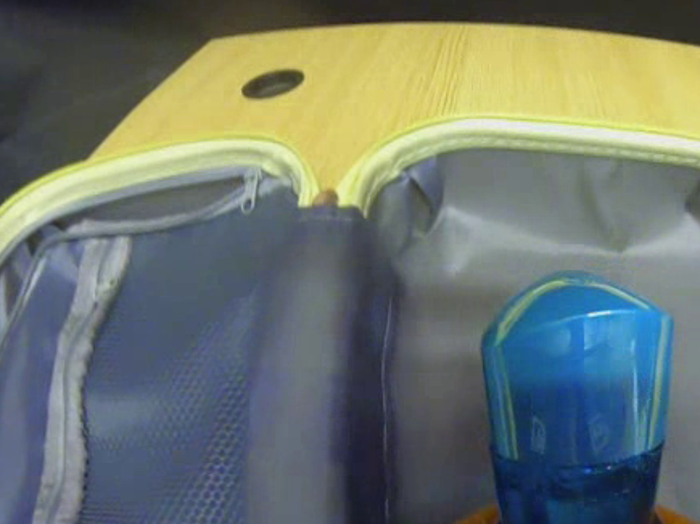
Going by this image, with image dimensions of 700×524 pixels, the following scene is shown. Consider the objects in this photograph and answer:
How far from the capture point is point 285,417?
6.13 inches

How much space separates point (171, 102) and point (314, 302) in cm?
41.7

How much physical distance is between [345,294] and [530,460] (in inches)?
4.23

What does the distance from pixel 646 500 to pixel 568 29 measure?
1.892 feet

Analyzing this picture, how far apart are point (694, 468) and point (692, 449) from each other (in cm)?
1.1

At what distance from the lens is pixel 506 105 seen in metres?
0.410

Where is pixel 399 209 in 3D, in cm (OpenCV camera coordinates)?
(2.5, -3.0, 26.1)

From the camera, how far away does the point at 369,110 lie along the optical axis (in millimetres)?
426

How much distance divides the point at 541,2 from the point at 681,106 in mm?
188

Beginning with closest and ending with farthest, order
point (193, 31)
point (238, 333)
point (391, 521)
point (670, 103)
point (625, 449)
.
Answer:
point (625, 449), point (391, 521), point (238, 333), point (670, 103), point (193, 31)

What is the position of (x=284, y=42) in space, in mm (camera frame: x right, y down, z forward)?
(-101, -278, 550)

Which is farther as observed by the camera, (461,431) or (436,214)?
(436,214)

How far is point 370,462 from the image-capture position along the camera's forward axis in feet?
0.519

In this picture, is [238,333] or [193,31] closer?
[238,333]

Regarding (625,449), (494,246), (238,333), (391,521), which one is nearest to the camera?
(625,449)

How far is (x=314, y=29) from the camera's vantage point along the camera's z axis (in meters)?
0.562

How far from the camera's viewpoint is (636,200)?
0.792 ft

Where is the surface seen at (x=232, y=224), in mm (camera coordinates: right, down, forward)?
(-63, -22, 265)

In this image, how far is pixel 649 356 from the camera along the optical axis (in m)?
0.083

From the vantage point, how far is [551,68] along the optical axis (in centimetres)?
44.8

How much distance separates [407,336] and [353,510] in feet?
0.386

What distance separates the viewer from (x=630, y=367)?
83 millimetres

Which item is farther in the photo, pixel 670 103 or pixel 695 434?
pixel 670 103
